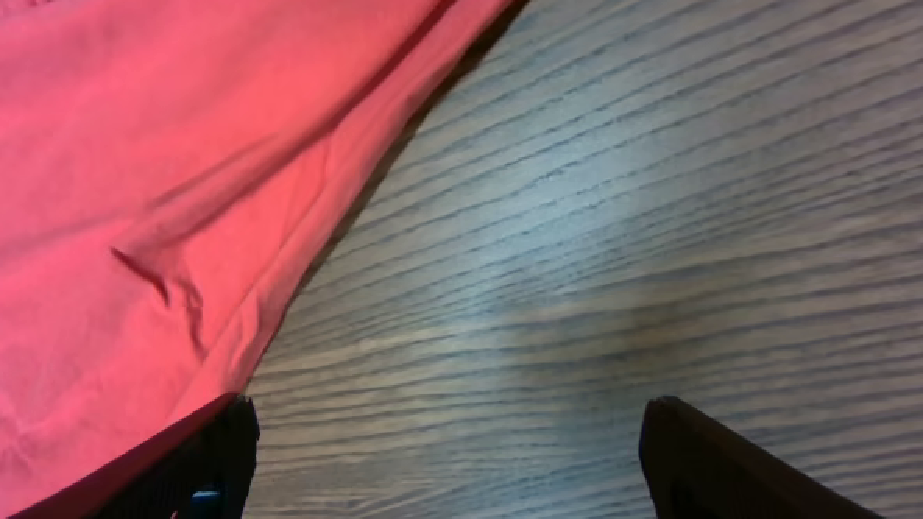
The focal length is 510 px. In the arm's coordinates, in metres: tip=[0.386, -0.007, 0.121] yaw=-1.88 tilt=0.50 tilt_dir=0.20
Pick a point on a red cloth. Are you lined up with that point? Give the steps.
Red cloth: pixel (190, 92)
Spot straight below the gripper: (525, 318)
Offset right in the image ≈ -0.172 m
Offset up in the image ≈ 0.109 m
Image right, in the arm's axes = (cos(yaw), sin(yaw)) = (cos(-1.88), sin(-1.88)) = (-0.304, -0.953)
Image up, in the arm's axes = (-sin(yaw), cos(yaw)) = (0.953, -0.304)
Move = offset right × image right + offset up × image up = -0.172 × (-0.304, -0.953) + 0.109 × (0.953, -0.304) = (0.156, 0.131) m
Target = tip + move = (0.386, -0.007) + (0.156, 0.131) = (0.542, 0.124) m
Length of the move = √(0.156² + 0.131²) = 0.204 m
Lined up (within 0.02 m)? 0.204 ≥ 0.02, so no
